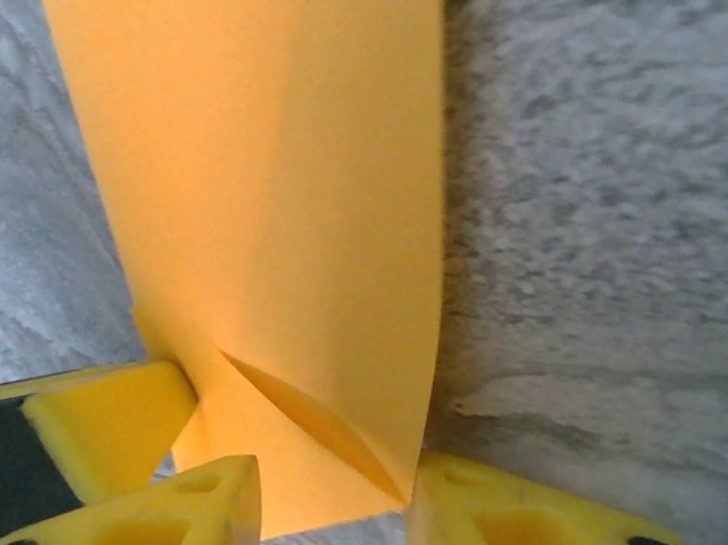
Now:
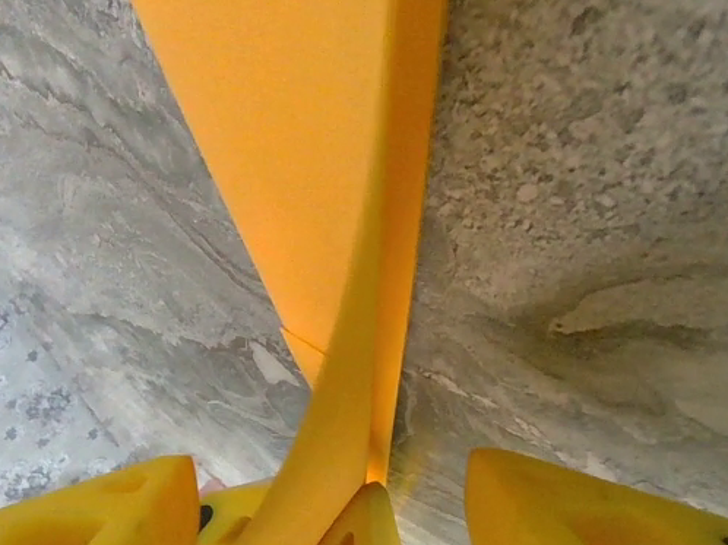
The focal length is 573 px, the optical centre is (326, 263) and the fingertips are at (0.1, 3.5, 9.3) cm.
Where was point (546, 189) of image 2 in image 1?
[470, 265]
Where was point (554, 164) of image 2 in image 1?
[483, 242]
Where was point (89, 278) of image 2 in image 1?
out of view
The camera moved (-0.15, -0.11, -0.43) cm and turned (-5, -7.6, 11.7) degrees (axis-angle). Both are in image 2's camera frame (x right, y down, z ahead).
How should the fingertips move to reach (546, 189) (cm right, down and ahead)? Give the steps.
Match in image 1: (470, 265)
Lens distortion: small, but there's too little parallax to triangulate reliably
Depth by eye ≈ 7.6 cm
Right of the camera = (x − centre x) × depth ÷ focal length = (546 − 326) × 7.6 ÷ 573 = 2.9 cm
Down from the camera = (y − centre y) × depth ÷ focal length = (189 − 263) × 7.6 ÷ 573 = -1.0 cm
Offset = (right, down, depth) − fingertips = (2.9, -1.0, 7.6) − (0.1, 3.5, 9.3) = (2.8, -4.5, -1.7) cm
Would closing now pinch that exact spot? no
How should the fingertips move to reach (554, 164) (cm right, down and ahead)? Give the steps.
Match in image 1: (483, 242)
Lens distortion: small, but there's too little parallax to triangulate reliably
Depth by eye ≈ 7.3 cm
Right of the camera = (x − centre x) × depth ÷ focal length = (554 − 326) × 7.3 ÷ 573 = 2.9 cm
Down from the camera = (y − centre y) × depth ÷ focal length = (164 − 263) × 7.3 ÷ 573 = -1.3 cm
Offset = (right, down, depth) − fingertips = (2.9, -1.3, 7.3) − (0.1, 3.5, 9.3) = (2.8, -4.8, -2.0) cm
Would closing now pinch that exact spot? no
